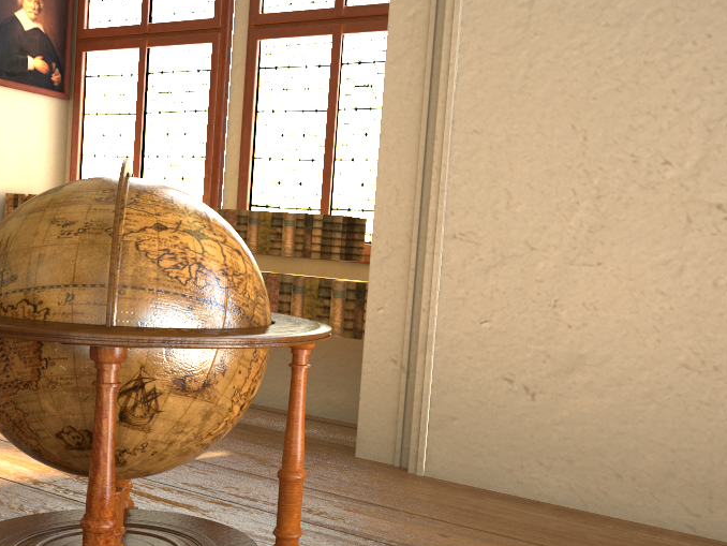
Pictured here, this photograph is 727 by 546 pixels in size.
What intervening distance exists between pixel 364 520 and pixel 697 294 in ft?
6.21

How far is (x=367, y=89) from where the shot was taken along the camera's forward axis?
6713 millimetres

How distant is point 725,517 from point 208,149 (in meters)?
4.72

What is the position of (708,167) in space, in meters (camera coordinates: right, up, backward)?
(1.62, 0.49, -4.46)

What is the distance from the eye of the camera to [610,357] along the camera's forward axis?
15.4 feet

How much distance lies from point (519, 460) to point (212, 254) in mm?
2793

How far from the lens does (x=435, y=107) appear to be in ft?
17.7

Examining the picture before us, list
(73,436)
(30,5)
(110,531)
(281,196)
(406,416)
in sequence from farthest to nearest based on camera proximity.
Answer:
(30,5)
(281,196)
(406,416)
(73,436)
(110,531)

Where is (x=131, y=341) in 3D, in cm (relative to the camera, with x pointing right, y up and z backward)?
(-56, -17, -230)

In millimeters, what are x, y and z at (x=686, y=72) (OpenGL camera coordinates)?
(1529, 945, -4527)

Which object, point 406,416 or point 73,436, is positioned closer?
point 73,436

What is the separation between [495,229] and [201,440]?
8.90ft

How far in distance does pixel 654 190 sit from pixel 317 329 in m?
2.44

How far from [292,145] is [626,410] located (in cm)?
344

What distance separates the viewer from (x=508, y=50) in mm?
5043

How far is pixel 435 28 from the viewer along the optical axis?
5395 millimetres

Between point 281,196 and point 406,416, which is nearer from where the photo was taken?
point 406,416

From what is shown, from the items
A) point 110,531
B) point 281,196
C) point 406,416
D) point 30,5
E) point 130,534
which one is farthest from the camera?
point 30,5

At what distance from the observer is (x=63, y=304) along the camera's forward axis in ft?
8.06

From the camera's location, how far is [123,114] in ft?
26.4

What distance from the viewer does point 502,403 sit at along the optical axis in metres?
5.00

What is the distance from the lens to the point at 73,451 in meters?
2.58

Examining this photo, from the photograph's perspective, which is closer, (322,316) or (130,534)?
(130,534)
